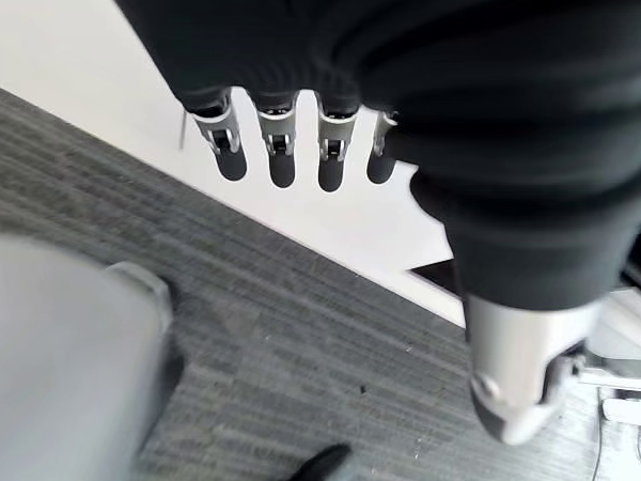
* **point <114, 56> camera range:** 402 millimeters
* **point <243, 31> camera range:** 68 millimeters
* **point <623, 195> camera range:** 49 millimeters
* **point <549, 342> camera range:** 62 millimeters
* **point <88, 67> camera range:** 439 millimeters
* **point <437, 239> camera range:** 486 millimeters
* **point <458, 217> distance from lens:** 61 millimeters
